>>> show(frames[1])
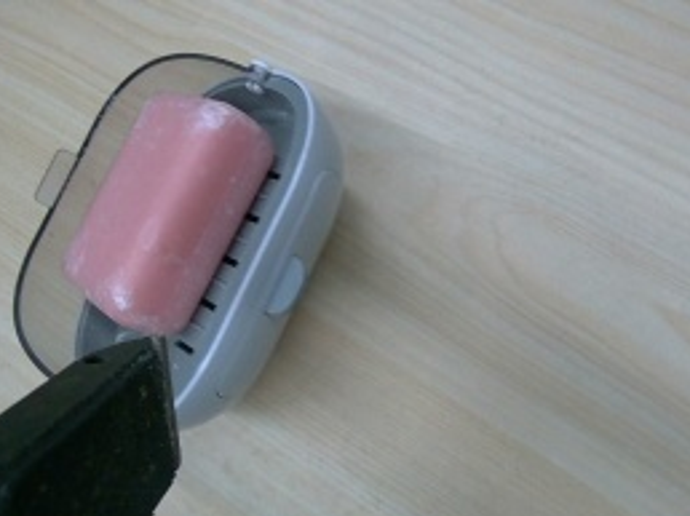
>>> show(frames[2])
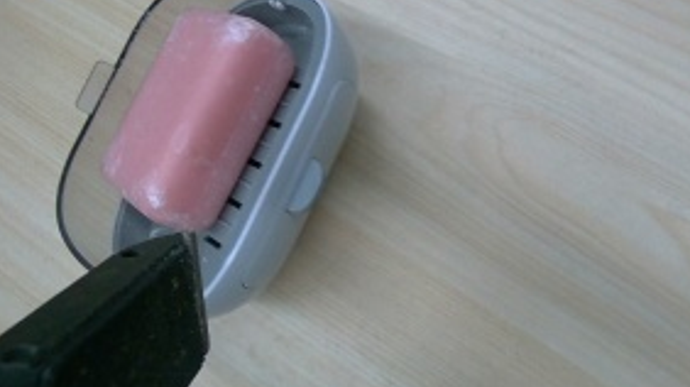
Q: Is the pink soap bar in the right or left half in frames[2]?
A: left
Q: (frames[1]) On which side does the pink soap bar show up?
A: left
